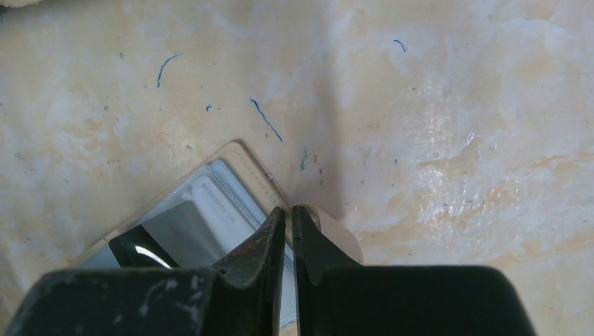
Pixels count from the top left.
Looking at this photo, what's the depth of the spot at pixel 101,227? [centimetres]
17.8
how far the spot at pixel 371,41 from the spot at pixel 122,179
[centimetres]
14.6
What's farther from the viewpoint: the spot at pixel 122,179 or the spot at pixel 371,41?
spot at pixel 122,179
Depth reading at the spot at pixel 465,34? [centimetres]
12.0
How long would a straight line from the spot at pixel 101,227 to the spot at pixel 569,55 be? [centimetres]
24.4
